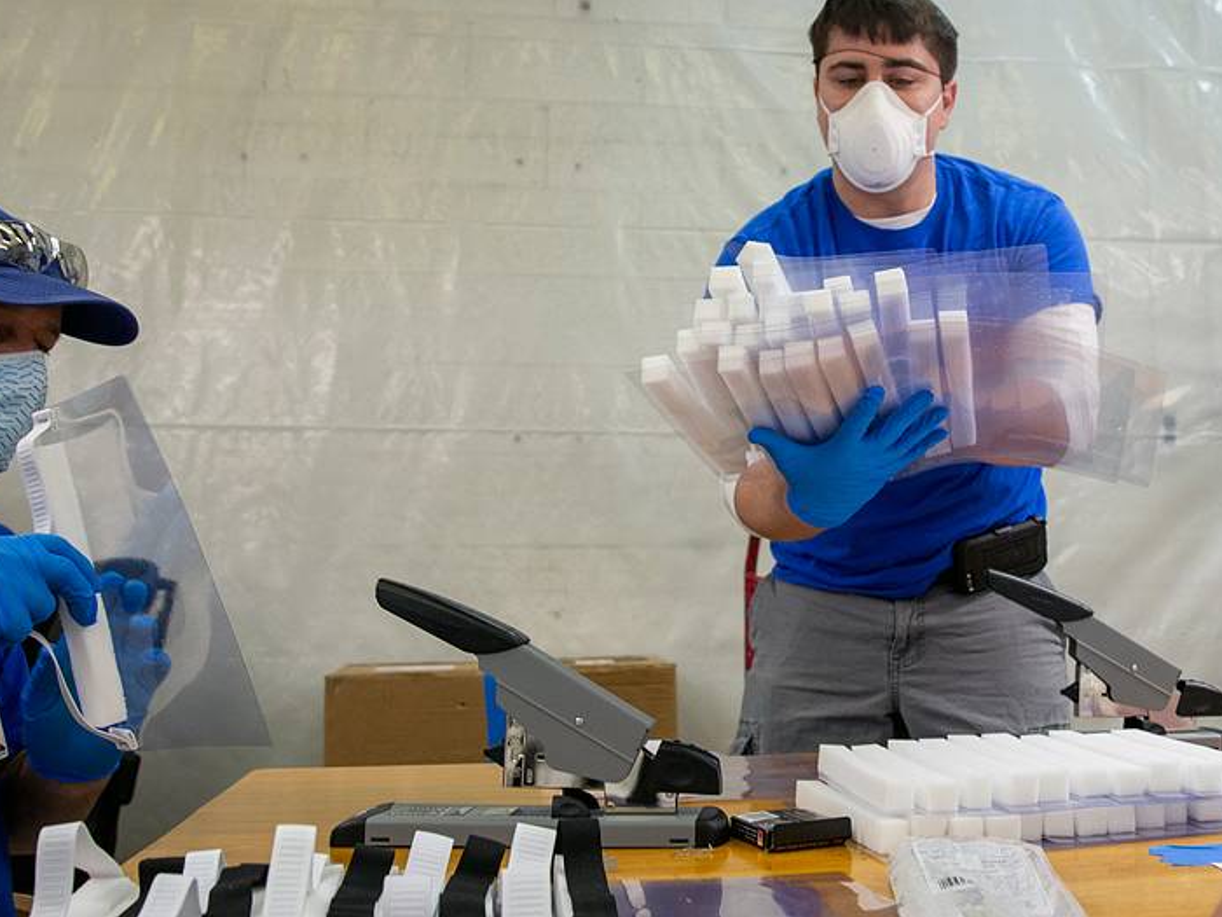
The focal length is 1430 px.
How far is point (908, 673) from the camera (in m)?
1.406
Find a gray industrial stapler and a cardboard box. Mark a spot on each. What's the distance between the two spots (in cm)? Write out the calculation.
Gray industrial stapler: pixel (556, 748), depth: about 106.4 cm
Cardboard box: pixel (459, 706), depth: about 212.6 cm
Difference across the image: about 35.4 cm
Depth difference = 212.6 - 106.4 = 106.2 cm
Distance = sqrt(difference across the image^2 + depth difference^2) = sqrt(35.4^2 + 106.2^2) = 111.9 cm
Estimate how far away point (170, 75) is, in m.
2.312
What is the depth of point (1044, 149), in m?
2.558
